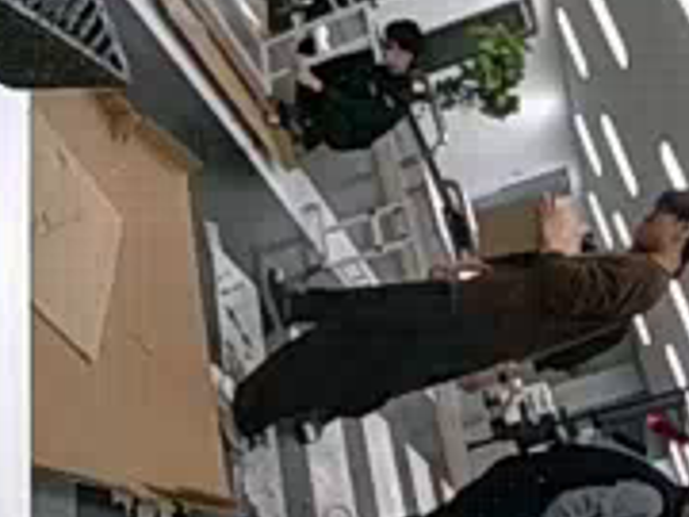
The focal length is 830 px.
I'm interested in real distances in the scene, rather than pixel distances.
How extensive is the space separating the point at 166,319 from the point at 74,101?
2.275ft

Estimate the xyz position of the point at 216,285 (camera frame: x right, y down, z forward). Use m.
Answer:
(-0.475, 0.105, 3.208)

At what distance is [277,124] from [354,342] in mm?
2374

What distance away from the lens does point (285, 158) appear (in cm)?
474.8

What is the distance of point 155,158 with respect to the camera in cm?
292.5

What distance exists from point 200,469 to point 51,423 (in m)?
0.63

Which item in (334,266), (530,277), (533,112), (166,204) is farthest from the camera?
(533,112)

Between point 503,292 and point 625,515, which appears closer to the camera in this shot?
point 503,292

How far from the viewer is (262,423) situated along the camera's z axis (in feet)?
9.73

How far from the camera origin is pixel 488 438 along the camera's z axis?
722.2 cm

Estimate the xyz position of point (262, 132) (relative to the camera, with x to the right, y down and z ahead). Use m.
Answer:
(-0.419, -0.659, 4.492)

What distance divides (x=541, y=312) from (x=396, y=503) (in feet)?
8.54

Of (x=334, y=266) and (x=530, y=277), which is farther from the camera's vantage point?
(x=334, y=266)

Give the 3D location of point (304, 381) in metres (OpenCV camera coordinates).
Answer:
(-0.131, 0.419, 2.842)

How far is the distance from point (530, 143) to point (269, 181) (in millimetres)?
4731

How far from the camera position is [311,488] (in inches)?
136.43

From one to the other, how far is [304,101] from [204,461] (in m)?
2.75

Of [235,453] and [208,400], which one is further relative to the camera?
[235,453]

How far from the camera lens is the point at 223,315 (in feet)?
10.47

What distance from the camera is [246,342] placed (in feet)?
10.95

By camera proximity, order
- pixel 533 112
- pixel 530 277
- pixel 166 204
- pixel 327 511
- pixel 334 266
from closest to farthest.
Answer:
pixel 530 277 → pixel 166 204 → pixel 327 511 → pixel 334 266 → pixel 533 112

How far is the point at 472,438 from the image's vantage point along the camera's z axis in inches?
285.29

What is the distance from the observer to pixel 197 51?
12.796 ft
